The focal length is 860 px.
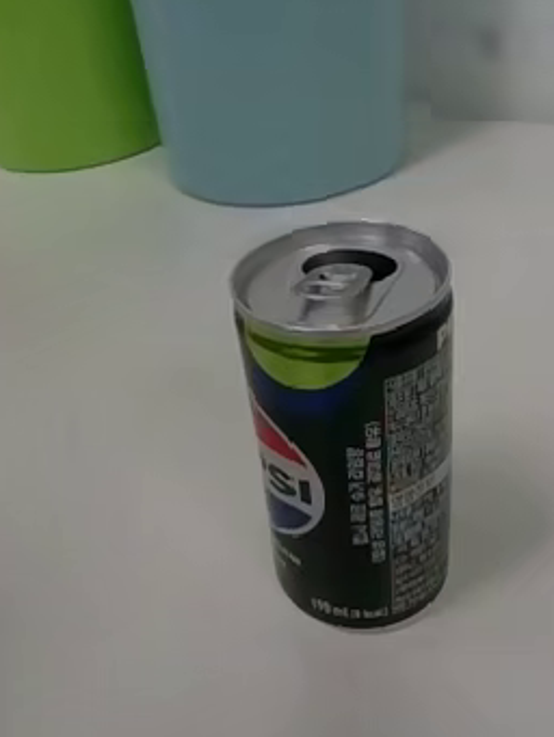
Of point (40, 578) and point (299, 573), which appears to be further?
point (40, 578)

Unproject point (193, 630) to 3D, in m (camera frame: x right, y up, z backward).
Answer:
(-0.024, -0.077, -0.245)

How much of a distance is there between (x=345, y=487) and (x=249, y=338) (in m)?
0.044

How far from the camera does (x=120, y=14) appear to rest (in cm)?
51.8

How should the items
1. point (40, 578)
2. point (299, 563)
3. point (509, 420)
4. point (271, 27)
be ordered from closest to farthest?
point (299, 563), point (40, 578), point (509, 420), point (271, 27)

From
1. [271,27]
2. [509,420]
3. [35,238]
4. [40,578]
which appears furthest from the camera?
[35,238]

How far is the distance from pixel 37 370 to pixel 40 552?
11.1 centimetres

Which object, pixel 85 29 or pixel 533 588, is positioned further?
pixel 85 29

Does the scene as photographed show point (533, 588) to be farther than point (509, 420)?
No

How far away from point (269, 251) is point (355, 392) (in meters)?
0.049

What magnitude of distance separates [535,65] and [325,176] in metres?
0.160

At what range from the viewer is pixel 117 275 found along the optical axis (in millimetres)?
431

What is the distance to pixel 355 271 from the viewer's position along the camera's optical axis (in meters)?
0.206

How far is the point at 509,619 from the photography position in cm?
23.8

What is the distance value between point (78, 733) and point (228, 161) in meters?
0.326

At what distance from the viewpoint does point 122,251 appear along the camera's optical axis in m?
0.454

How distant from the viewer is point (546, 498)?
0.900ft

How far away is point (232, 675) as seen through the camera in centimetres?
23.1

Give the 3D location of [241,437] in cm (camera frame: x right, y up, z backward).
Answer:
(-1.3, -2.6, -31.5)

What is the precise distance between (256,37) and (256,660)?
12.28 inches

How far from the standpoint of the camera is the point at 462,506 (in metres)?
0.275

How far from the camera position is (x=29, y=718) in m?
0.226

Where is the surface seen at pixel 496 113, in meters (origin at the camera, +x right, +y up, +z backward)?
(0.139, 0.162, -0.551)
